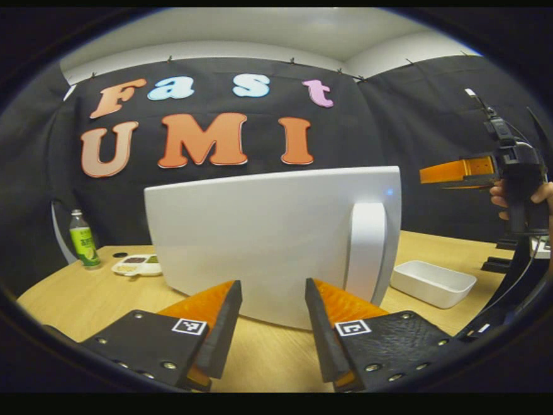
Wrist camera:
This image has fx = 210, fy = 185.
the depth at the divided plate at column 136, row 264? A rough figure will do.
0.44 metres
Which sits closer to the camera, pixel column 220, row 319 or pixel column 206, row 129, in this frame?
pixel column 220, row 319
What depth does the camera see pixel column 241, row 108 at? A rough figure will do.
0.82 metres
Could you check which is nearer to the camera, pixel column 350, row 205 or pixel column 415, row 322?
pixel column 415, row 322
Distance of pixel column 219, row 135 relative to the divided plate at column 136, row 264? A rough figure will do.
0.66 metres
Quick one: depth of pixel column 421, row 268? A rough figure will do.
0.29 metres
